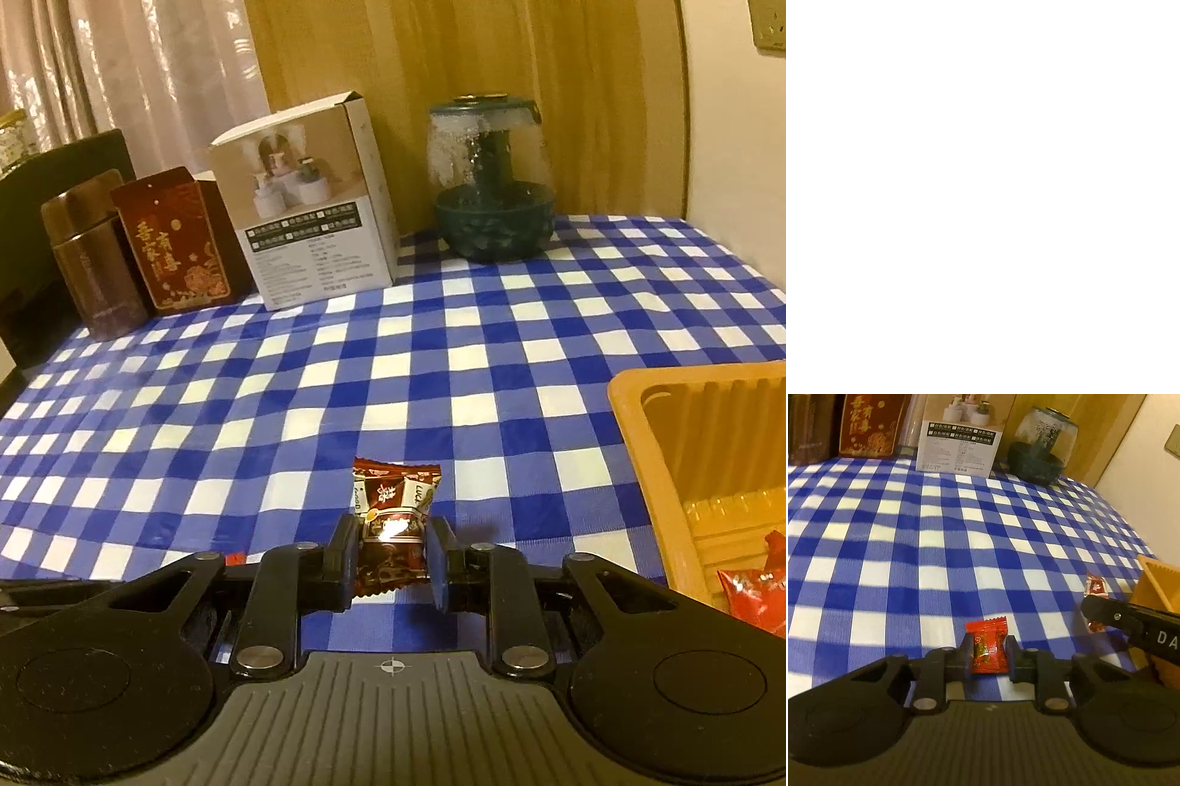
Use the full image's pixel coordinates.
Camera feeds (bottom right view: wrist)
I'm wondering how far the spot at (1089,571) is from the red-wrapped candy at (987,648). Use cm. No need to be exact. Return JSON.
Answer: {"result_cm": 21}
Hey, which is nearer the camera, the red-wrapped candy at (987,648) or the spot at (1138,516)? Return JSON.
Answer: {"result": "red-wrapped candy at (987,648)"}
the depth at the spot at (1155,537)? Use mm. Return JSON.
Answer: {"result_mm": 423}
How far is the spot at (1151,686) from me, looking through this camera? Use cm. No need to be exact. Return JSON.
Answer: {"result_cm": 6}
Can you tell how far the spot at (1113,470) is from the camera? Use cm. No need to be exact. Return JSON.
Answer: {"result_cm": 52}
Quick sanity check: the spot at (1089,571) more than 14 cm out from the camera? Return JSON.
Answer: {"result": true}
